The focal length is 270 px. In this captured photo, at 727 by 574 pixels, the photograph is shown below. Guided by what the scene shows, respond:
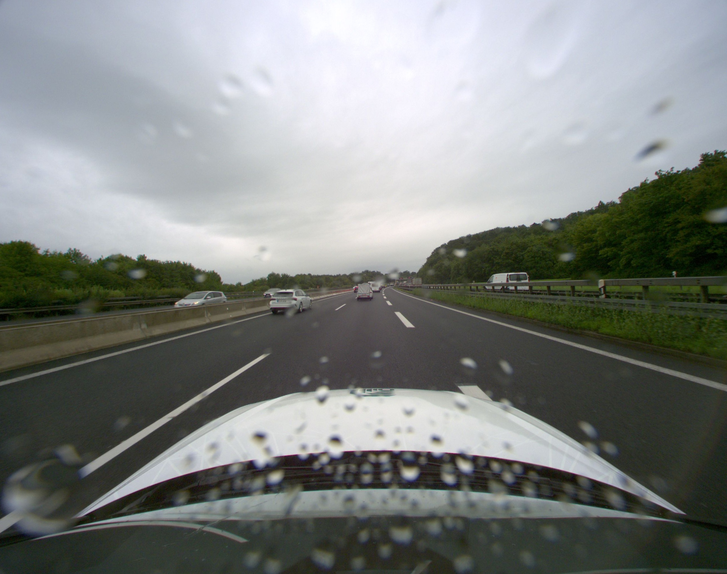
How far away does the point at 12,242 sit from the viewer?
41.5 m

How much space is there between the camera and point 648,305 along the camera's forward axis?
684cm

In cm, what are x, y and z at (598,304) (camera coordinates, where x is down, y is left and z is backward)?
(57, -704, -832)

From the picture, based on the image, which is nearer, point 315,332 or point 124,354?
point 124,354

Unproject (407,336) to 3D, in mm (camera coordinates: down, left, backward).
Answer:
(1506, -1158, -8187)

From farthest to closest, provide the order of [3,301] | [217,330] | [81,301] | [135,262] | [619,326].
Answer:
[135,262]
[81,301]
[3,301]
[217,330]
[619,326]

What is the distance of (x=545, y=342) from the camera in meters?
7.11

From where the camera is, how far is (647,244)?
3012 cm

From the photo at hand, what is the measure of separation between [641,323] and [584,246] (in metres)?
55.0

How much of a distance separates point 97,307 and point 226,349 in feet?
85.9

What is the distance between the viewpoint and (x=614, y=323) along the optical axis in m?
7.23

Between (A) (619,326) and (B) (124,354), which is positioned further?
(A) (619,326)

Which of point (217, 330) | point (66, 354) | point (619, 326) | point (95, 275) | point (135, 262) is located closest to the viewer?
point (66, 354)

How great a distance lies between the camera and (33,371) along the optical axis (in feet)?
17.9

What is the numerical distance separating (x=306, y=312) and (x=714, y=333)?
626 inches

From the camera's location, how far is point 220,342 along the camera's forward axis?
25.8 feet

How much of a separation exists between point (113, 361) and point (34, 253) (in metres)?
60.6

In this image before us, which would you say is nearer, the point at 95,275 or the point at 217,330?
the point at 217,330

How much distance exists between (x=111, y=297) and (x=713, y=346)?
35838 mm

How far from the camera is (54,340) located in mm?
6419

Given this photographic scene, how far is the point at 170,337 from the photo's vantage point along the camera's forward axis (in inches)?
353

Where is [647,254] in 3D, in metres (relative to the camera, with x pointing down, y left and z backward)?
(-3.54, -31.87, -31.07)

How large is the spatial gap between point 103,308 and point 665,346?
34244 millimetres
